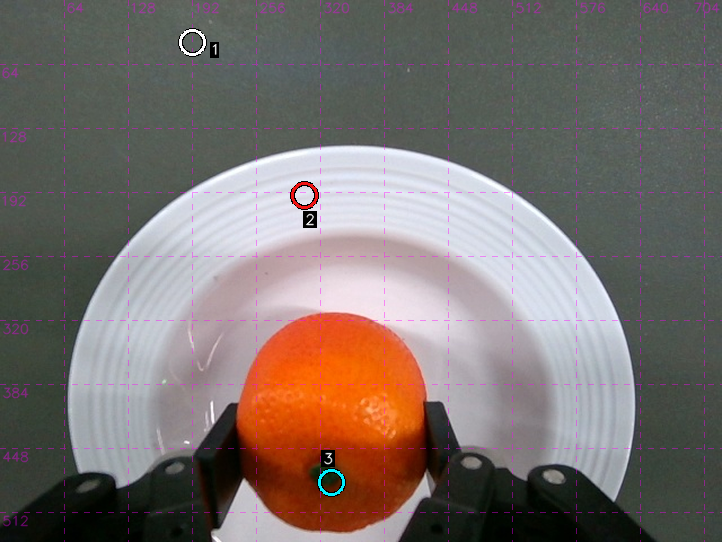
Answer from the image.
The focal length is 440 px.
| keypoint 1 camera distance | 17.2 centimeters |
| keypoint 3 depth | 12.5 centimeters |
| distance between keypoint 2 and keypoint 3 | 9.5 centimeters |
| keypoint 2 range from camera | 15.7 centimeters |
